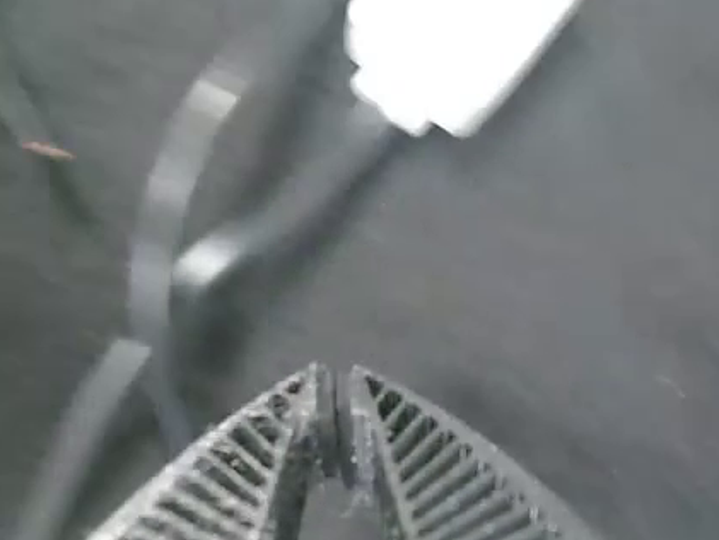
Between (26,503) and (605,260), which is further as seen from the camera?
(605,260)

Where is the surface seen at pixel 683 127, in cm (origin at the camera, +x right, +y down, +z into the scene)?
(7.4, -3.3, 17.5)

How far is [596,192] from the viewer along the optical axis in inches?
6.67

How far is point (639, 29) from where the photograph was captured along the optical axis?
18.0 centimetres

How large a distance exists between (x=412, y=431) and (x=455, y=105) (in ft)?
0.268

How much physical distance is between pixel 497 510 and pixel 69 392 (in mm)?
91

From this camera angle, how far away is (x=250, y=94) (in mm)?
168

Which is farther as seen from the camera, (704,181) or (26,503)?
(704,181)

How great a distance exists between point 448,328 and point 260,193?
0.048 m

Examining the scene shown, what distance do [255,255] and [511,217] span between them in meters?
0.055

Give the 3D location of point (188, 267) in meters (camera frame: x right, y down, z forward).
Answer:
(-0.034, 0.000, 0.157)

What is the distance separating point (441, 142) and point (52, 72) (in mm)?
82

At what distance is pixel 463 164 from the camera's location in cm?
16.8

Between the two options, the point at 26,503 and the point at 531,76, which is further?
the point at 531,76

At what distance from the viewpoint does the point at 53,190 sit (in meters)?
0.159

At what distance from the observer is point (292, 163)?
0.165 m

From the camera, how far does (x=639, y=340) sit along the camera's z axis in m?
0.162

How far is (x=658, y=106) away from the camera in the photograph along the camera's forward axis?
0.176m

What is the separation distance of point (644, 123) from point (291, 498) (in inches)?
4.72

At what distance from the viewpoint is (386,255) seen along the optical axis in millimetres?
162

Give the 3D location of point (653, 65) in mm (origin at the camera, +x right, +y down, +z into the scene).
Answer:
(68, -47, 178)
